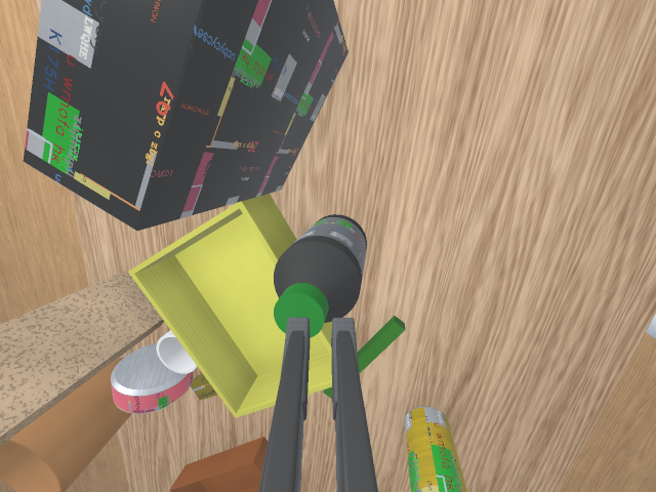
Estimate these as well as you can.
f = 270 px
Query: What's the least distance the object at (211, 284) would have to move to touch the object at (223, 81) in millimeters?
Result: 9
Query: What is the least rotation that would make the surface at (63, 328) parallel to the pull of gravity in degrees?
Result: 0
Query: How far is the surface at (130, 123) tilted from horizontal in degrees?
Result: 0
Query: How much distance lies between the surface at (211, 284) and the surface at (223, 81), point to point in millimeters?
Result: 264
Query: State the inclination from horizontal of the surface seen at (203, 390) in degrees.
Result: 0
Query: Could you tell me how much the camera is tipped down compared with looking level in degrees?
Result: 70
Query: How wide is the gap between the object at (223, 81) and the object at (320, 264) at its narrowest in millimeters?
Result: 49
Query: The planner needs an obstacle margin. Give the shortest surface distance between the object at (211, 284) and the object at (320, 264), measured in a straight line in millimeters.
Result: 5
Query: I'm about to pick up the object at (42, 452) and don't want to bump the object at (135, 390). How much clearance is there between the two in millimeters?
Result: 26
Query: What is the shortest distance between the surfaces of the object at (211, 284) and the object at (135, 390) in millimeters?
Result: 48
